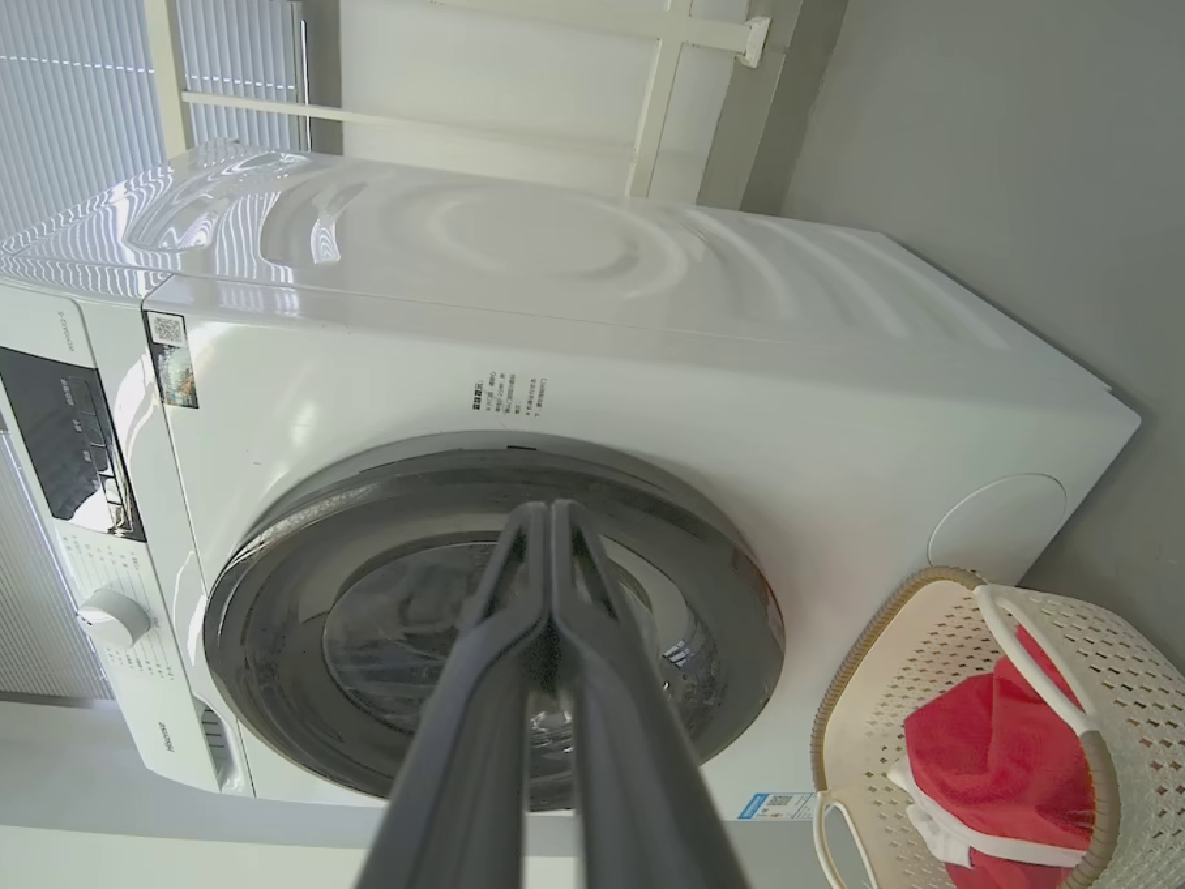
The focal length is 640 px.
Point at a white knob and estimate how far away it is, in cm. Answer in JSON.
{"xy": [115, 623], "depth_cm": 48.6}
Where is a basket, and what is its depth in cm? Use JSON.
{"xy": [1164, 756], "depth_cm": 30.5}
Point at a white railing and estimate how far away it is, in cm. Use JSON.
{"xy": [666, 22], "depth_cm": 98.4}
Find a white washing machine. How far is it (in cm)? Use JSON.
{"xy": [329, 351], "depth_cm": 39.6}
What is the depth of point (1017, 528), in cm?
45.4
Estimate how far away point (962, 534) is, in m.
0.459
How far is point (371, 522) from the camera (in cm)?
42.7
